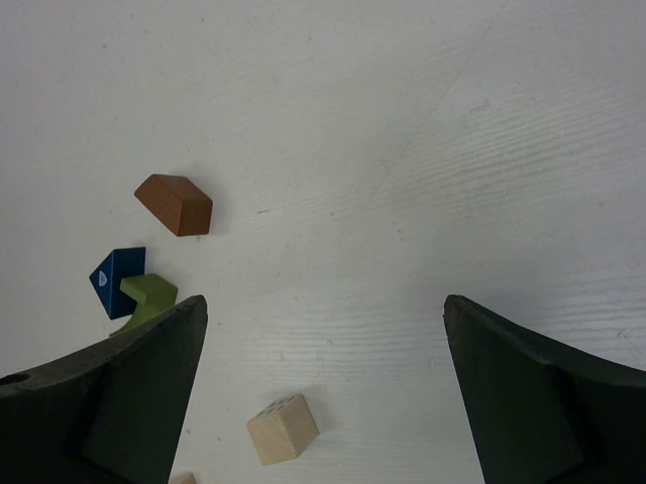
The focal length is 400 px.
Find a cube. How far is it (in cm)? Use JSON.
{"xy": [124, 262], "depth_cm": 30.5}
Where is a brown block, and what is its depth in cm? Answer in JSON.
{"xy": [183, 207], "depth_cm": 26.2}
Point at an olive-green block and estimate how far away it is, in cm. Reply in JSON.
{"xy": [153, 292], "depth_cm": 29.2}
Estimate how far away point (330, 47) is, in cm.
23.7
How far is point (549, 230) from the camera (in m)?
0.195
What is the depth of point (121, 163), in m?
0.325
